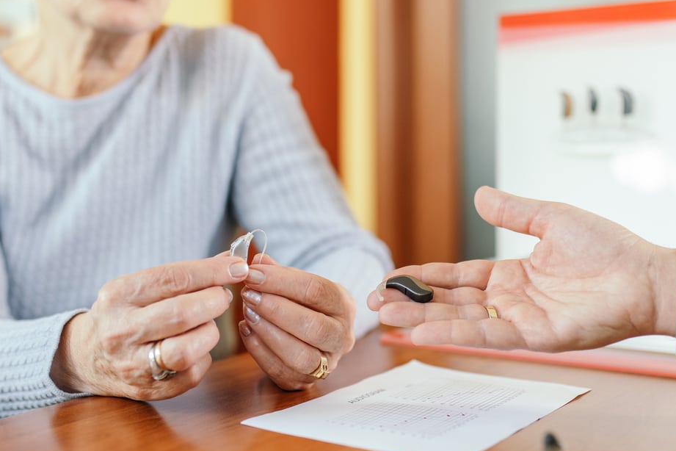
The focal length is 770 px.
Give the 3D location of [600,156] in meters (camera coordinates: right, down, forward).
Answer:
(0.36, -0.09, 1.07)

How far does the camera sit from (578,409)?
773 millimetres

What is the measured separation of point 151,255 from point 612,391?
0.77 metres

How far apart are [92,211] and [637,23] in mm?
868

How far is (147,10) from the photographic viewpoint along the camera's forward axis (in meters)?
1.20

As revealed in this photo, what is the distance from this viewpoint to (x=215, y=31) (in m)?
1.42

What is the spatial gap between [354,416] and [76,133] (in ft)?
2.47

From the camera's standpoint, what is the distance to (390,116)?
234 cm

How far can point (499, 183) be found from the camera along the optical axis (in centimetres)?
114

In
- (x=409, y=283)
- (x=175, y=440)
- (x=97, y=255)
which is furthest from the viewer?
(x=97, y=255)

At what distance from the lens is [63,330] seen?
0.86 metres

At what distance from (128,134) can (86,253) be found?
0.21 metres

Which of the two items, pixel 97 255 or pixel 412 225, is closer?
pixel 97 255

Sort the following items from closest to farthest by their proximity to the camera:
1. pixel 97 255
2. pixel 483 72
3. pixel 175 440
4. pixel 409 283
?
pixel 175 440 → pixel 409 283 → pixel 97 255 → pixel 483 72

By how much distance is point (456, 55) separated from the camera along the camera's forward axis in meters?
2.28

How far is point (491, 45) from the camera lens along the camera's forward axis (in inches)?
89.6

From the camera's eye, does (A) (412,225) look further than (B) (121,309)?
Yes

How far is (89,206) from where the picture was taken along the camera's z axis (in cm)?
125

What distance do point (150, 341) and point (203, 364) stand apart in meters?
0.07

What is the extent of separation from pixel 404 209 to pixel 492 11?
641 mm

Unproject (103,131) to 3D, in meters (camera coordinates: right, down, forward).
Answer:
(-0.39, -0.16, 1.28)

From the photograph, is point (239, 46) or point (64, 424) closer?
point (64, 424)

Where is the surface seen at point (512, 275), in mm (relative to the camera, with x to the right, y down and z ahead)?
(190, 54, 846)
